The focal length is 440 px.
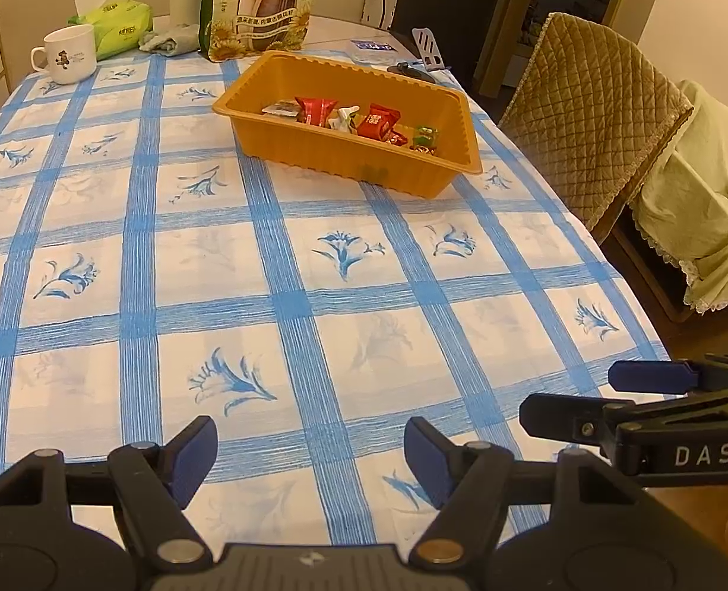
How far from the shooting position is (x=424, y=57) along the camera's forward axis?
2.172 feet

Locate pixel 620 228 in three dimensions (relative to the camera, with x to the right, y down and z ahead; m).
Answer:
(1.313, -0.347, 1.963)

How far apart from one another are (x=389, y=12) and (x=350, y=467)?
1.159m

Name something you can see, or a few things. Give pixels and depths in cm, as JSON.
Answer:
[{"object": "tablecloth", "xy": [228, 274], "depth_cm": 34.3}]

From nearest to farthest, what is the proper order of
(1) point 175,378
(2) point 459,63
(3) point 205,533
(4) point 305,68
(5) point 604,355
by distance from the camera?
1. (3) point 205,533
2. (1) point 175,378
3. (5) point 604,355
4. (4) point 305,68
5. (2) point 459,63

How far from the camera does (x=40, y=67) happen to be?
0.485 m

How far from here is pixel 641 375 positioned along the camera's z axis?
0.220 m

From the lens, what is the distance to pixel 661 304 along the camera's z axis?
170.3 cm

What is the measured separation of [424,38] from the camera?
66.2 cm

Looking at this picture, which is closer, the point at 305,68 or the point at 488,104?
the point at 305,68

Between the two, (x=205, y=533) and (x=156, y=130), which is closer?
(x=205, y=533)

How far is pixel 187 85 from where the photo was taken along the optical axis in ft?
1.809

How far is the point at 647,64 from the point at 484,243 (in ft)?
2.308

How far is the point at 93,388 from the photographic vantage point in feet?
0.831

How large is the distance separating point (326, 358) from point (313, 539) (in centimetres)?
12.8

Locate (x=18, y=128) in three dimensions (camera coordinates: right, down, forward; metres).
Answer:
(-0.453, -0.236, 0.428)

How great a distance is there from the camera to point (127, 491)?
6.8 centimetres

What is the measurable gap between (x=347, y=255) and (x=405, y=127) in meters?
0.274
